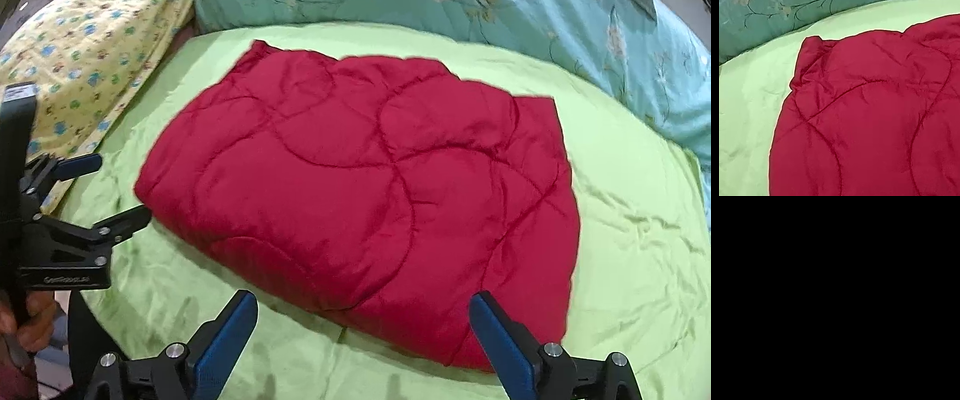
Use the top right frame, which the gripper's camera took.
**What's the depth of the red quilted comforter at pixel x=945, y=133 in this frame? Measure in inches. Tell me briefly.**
Somewhere near 6.9 inches.

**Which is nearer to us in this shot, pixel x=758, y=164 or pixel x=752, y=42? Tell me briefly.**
Pixel x=758, y=164, I think.

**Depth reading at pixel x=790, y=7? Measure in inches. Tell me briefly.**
21.6 inches from the camera.

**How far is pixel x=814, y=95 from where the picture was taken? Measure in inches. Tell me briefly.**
Somewhere near 10.9 inches.

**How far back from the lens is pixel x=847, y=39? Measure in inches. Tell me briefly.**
Somewhere near 13.1 inches.

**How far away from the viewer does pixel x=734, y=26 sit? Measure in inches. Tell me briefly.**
It's about 22.3 inches away.

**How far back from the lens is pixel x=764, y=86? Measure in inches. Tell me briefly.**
18.8 inches, roughly.

